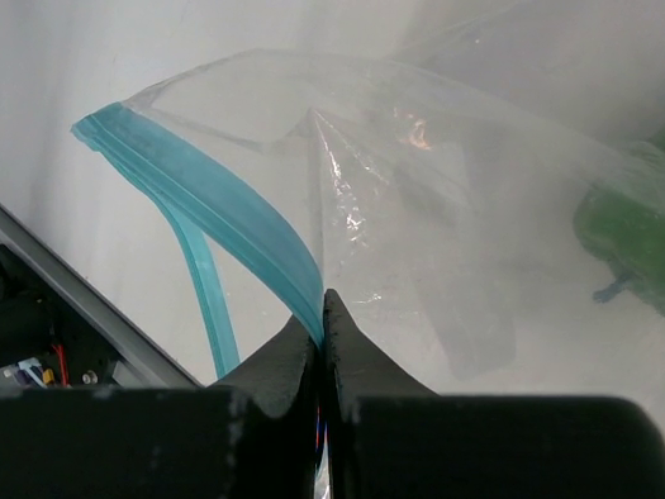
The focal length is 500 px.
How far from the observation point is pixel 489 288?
0.996ft

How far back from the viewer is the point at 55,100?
0.455 meters

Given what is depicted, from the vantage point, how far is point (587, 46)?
0.855ft

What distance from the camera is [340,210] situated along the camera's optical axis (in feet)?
1.059

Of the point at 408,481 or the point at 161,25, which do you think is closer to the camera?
the point at 408,481

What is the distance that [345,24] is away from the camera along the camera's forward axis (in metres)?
0.318

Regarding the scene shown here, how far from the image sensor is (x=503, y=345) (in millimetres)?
304

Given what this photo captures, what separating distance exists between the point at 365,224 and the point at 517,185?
0.094 m

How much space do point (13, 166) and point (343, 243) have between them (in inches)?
15.28

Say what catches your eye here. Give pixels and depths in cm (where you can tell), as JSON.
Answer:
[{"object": "bag", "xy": [456, 196], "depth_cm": 30.2}, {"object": "zipper strip", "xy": [214, 196]}]

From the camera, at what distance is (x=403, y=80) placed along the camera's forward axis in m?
0.304

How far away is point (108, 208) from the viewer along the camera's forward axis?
0.438m

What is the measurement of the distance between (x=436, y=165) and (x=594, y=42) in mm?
101

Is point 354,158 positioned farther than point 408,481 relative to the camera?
Yes

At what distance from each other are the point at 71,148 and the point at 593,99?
42.5cm

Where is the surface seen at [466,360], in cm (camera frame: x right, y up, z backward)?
(8.3, -6.8, -31.2)

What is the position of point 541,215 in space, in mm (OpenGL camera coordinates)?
(118, 20, -285)

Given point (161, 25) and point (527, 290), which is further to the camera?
point (161, 25)
